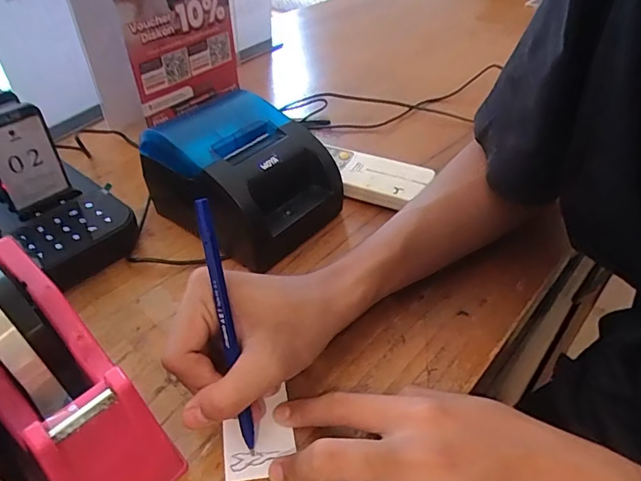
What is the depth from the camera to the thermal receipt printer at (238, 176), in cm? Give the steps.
Edge pixels: (150, 128), (309, 239)
Real span across the view ≈ 16.4 cm
Span in the image = √((309 - 150)² + (239 - 128)²) = 194 px
Focal length ≈ 470 px
Distance from the camera = focal length × real span / span in the image = 470 × 16.4 / 194 = 39.7 cm
